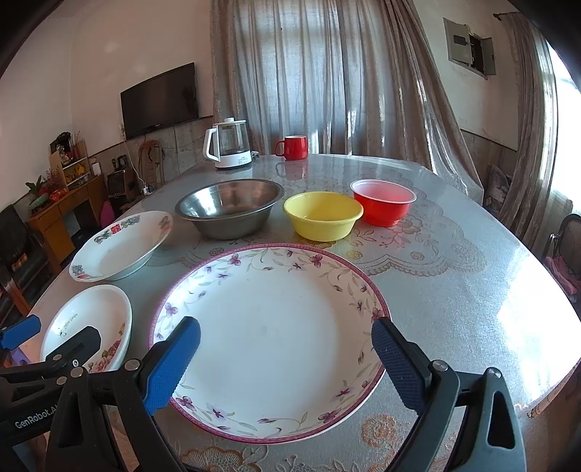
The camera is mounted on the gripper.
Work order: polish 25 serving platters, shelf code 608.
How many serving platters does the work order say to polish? The work order says to polish 25 serving platters.
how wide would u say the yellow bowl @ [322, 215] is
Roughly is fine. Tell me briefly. 0.10 m, roughly.
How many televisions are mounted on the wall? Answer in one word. One
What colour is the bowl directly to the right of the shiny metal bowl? Bright yellow
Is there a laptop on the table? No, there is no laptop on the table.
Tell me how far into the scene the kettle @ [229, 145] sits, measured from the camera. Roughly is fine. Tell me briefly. Roughly 0.67 m from the viewpoint.
